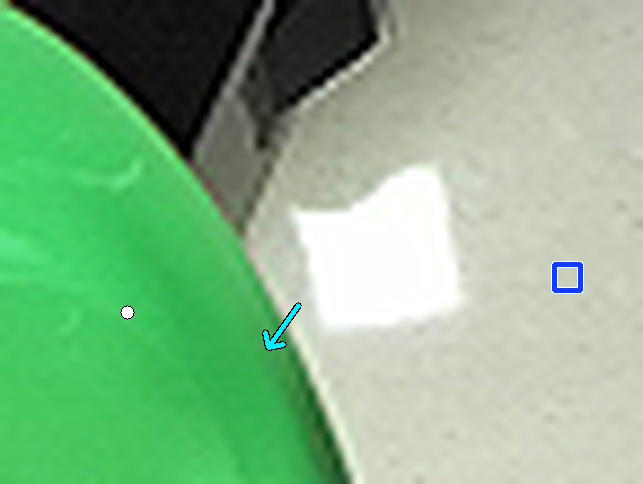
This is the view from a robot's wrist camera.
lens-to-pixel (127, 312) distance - 16 cm
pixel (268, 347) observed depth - 12 cm
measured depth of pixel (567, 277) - 77 cm
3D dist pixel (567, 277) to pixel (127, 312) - 66 cm
